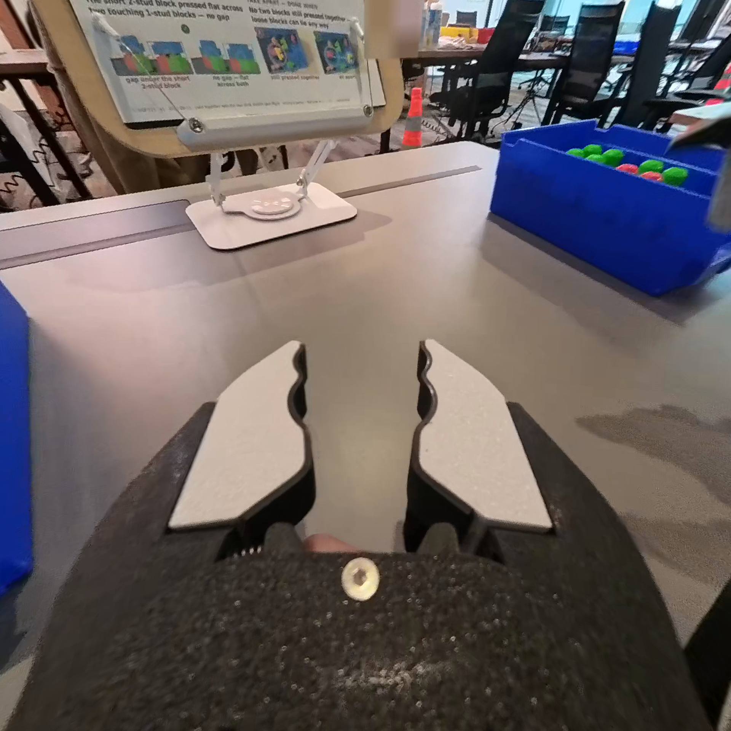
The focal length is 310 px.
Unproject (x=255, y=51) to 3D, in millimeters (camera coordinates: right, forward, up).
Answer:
(-109, 304, 310)

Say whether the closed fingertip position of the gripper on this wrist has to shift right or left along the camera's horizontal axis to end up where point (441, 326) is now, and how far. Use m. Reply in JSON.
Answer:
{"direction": "right", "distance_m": 0.078}

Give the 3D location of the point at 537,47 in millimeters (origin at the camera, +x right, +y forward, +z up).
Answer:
(1718, 3066, 3184)

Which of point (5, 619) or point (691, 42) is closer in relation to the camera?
point (5, 619)

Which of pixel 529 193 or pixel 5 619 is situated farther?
pixel 529 193

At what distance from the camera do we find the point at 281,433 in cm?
8.1

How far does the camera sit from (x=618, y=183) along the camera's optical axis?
1.077ft

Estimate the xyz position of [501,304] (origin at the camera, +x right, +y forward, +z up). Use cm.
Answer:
(14.8, 33.5, 6.7)

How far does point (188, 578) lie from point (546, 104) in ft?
20.020

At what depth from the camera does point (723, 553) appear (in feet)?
0.591

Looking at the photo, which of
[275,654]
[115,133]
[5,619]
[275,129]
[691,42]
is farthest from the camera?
[691,42]

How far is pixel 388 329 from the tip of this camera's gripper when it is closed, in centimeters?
16.4

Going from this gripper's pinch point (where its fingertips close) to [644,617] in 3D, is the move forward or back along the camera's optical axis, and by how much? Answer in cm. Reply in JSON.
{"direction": "back", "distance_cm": 9.5}

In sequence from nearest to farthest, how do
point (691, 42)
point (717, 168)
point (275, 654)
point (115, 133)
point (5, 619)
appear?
1. point (275, 654)
2. point (5, 619)
3. point (115, 133)
4. point (717, 168)
5. point (691, 42)

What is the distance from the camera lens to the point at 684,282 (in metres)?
0.320

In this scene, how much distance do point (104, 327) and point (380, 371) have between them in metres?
0.269

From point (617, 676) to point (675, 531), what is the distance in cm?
22.3

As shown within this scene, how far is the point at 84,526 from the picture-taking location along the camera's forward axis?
0.182 metres

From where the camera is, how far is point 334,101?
1.149 ft

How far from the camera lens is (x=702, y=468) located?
21.4 centimetres

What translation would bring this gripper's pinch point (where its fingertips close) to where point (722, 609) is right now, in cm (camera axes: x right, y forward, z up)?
(19.0, 1.9, -13.8)

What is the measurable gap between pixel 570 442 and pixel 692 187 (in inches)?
18.36

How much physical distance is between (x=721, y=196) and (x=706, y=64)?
4593mm

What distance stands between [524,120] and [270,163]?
3.571 m

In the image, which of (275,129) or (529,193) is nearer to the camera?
(275,129)

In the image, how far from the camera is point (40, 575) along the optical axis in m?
0.165

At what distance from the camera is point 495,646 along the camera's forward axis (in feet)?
0.138
